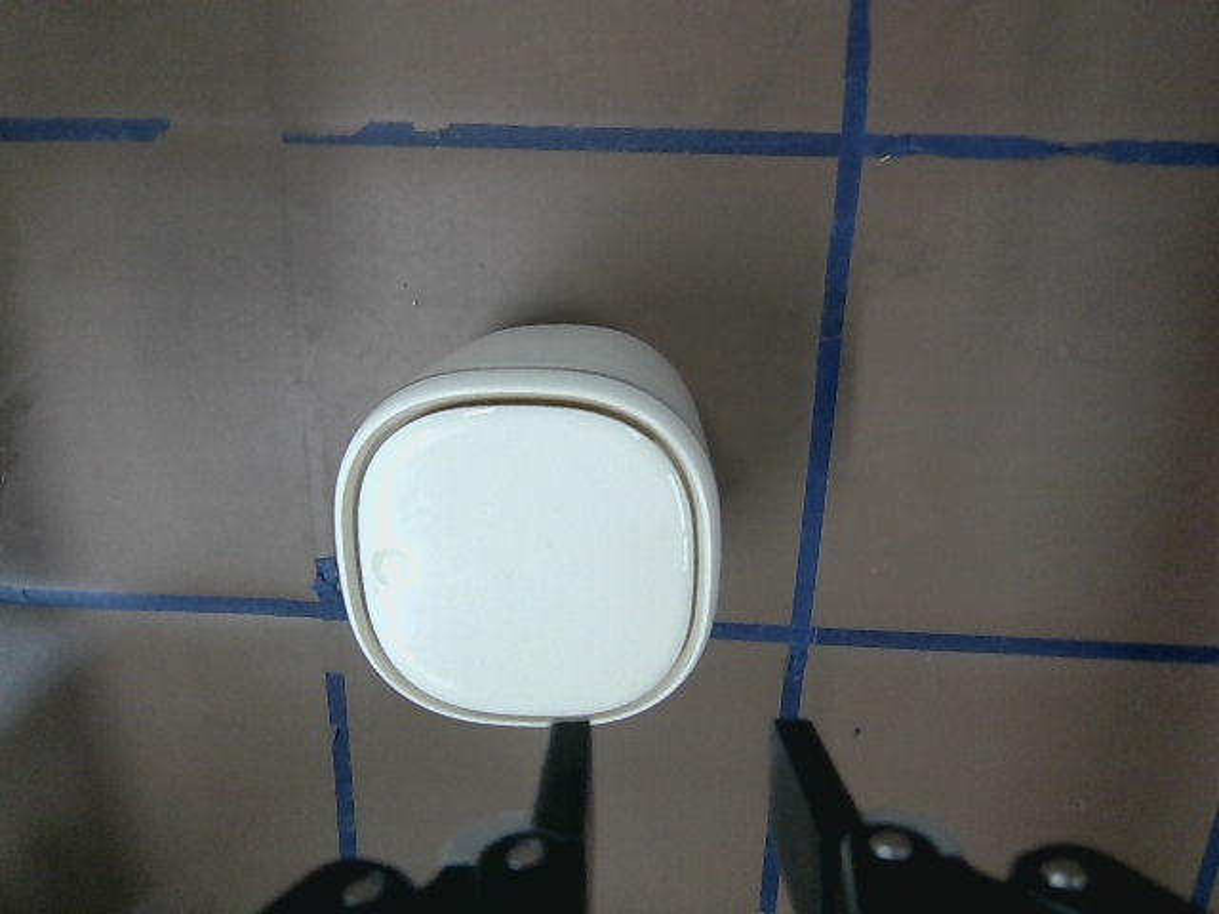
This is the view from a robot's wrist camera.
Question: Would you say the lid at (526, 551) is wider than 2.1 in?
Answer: Yes.

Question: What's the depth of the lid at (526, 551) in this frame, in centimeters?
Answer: 29.4

